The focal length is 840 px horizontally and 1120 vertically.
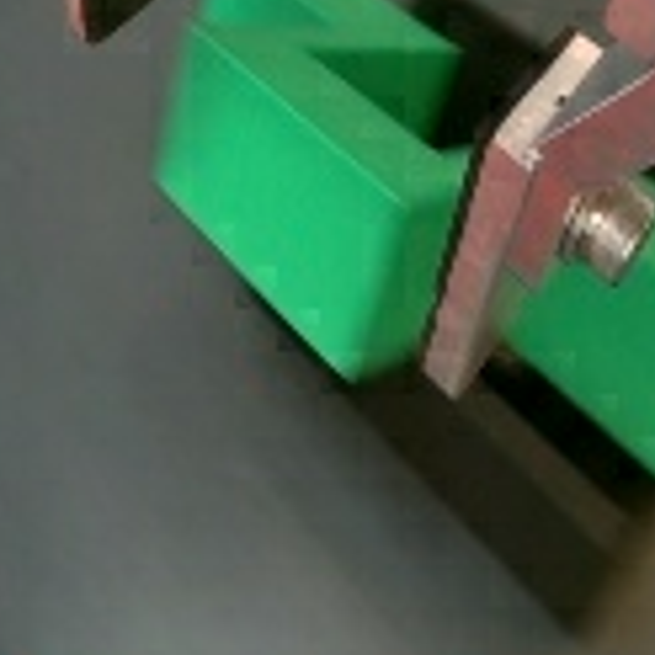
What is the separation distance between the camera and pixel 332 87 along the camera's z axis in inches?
7.26

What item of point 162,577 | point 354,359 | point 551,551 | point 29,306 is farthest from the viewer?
point 29,306

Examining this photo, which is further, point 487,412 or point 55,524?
point 55,524

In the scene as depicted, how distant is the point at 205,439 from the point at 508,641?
93 millimetres

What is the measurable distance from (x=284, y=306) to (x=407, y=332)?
26 millimetres

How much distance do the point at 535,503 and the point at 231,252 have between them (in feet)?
0.251

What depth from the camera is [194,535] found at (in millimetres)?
235

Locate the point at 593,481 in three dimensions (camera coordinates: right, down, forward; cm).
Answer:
(6.7, 2.9, 22.3)

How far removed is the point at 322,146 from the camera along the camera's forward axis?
0.163 meters

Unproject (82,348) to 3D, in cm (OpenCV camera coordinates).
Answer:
(-8.0, 0.5, 26.5)

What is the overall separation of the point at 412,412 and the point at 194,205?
67 millimetres

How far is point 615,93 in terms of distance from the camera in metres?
0.102

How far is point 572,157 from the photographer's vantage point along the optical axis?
0.107 metres

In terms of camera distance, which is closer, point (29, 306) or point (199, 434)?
point (199, 434)

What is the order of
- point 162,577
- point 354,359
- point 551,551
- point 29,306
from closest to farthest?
point 354,359 → point 551,551 → point 162,577 → point 29,306

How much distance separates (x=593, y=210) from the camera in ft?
0.378

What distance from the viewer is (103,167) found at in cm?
29.5

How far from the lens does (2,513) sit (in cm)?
24.4

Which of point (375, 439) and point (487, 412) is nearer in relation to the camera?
point (487, 412)

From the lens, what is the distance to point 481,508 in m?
0.211

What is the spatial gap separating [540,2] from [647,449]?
15.0 centimetres

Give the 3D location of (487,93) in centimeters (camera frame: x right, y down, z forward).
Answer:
(4.6, -5.1, 25.0)

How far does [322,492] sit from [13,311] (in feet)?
0.389
